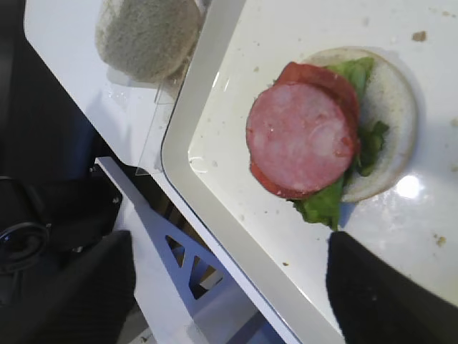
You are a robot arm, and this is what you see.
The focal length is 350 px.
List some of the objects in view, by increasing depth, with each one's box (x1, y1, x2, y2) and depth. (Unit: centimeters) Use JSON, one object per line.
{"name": "white bread bun", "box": [306, 48, 418, 202], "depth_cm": 18.5}
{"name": "pink sausage slice", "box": [246, 82, 355, 199], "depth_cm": 18.7}
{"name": "white tray", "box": [162, 0, 458, 343], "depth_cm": 19.7}
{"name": "green lettuce leaf", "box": [292, 57, 389, 231], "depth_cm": 21.2}
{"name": "white bread bun", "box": [95, 0, 201, 82], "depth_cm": 28.1}

